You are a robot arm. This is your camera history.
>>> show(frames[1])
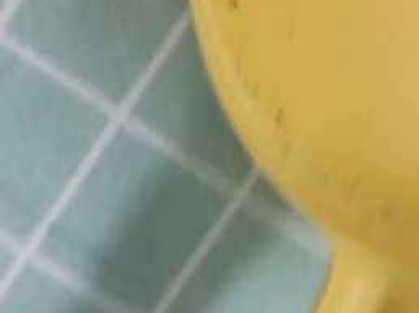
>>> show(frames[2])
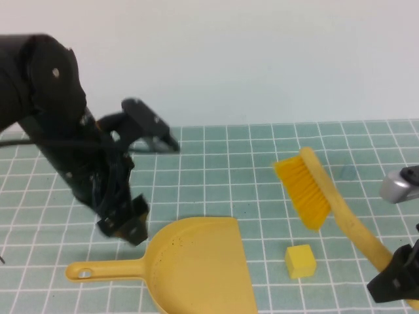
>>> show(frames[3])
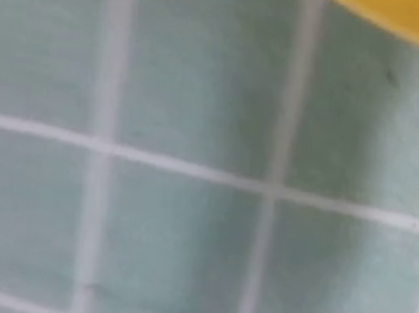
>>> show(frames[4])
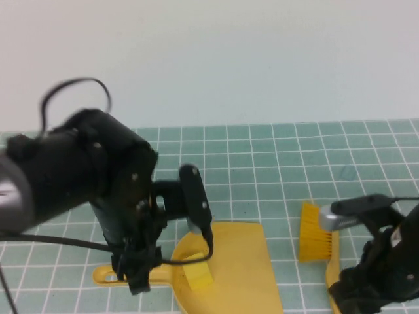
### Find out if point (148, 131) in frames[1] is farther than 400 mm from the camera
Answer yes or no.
no

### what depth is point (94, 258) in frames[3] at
233 mm

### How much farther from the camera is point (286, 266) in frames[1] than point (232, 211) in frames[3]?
49 mm

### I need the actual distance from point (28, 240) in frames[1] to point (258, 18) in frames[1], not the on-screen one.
88 mm

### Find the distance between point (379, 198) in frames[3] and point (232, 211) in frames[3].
33 mm

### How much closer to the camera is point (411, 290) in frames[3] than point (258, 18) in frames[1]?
50 mm

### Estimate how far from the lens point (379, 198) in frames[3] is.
216 mm

